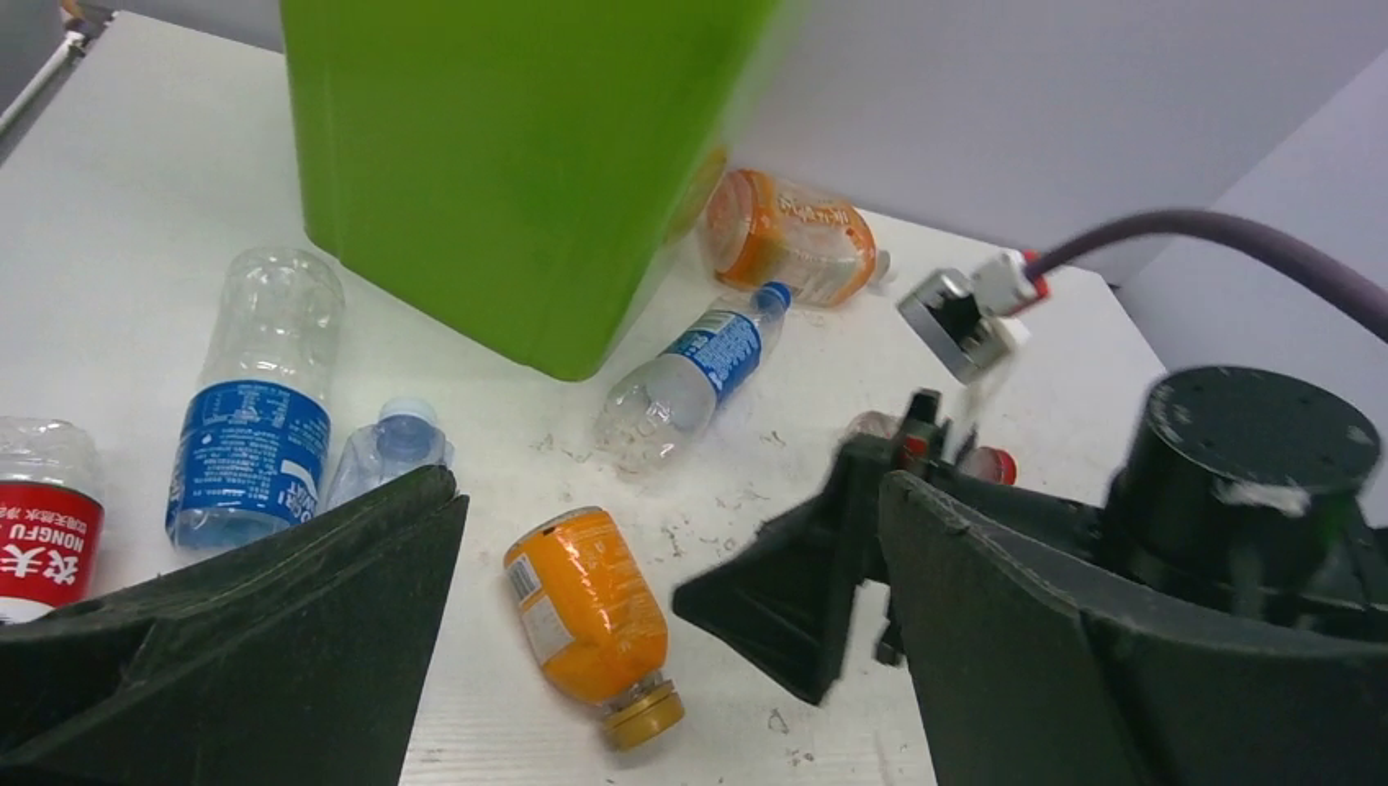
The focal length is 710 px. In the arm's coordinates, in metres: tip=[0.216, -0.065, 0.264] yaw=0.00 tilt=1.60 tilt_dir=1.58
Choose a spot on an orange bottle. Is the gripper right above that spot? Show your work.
Orange bottle: at (585, 601)
Where the gripper would land: (480, 771)
Offset right in the picture ~ 0.029 m
Offset up in the picture ~ 0.068 m
Picture right, in the arm's axes = (cos(yaw), sin(yaw)) = (cos(0.00), sin(0.00)) = (1.000, 0.000)
Picture up, in the arm's axes = (-sin(yaw), cos(yaw)) = (0.000, 1.000)
Move = offset right * picture right + offset up * picture up = 0.029 * (1.000, 0.000) + 0.068 * (0.000, 1.000) = (0.029, 0.068) m
New position = tip + move = (0.216, -0.065) + (0.029, 0.068) = (0.245, 0.003) m
Length of the move = sqrt(0.029**2 + 0.068**2) = 0.074 m
Lined up (within 0.02 m)? 0.074 >= 0.02, so no
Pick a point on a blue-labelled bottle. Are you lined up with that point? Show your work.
Blue-labelled bottle: at (252, 446)
Where the gripper would land: (480, 771)
Offset right in the picture ~ -0.138 m
Offset up in the picture ~ 0.111 m
Picture right, in the arm's axes = (cos(yaw), sin(yaw)) = (cos(0.00), sin(0.00)) = (1.000, 0.000)
Picture up, in the arm's axes = (-sin(yaw), cos(yaw)) = (0.000, 1.000)
Move = offset right * picture right + offset up * picture up = -0.138 * (1.000, 0.000) + 0.111 * (0.000, 1.000) = (-0.138, 0.111) m
New position = tip + move = (0.216, -0.065) + (-0.138, 0.111) = (0.078, 0.046) m
Length of the move = sqrt((-0.138)**2 + 0.111**2) = 0.177 m
Lined up (within 0.02 m)? 0.177 >= 0.02, so no
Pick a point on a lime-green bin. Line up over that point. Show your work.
Lime-green bin: at (513, 123)
Where the gripper would land: (480, 771)
Offset right in the picture ~ -0.064 m (measured in the arm's xy plane; from this camera angle, the point appears right of the landing spot)
Offset up in the picture ~ 0.260 m
Picture right, in the arm's axes = (cos(yaw), sin(yaw)) = (cos(0.00), sin(0.00)) = (1.000, 0.000)
Picture up, in the arm's axes = (-sin(yaw), cos(yaw)) = (0.000, 1.000)
Move = offset right * picture right + offset up * picture up = -0.064 * (1.000, 0.000) + 0.260 * (0.000, 1.000) = (-0.064, 0.260) m
New position = tip + move = (0.216, -0.065) + (-0.064, 0.260) = (0.152, 0.195) m
Length of the move = sqrt((-0.064)**2 + 0.260**2) = 0.268 m
Lined up before the move (within 0.02 m)? 0.268 >= 0.02, so no
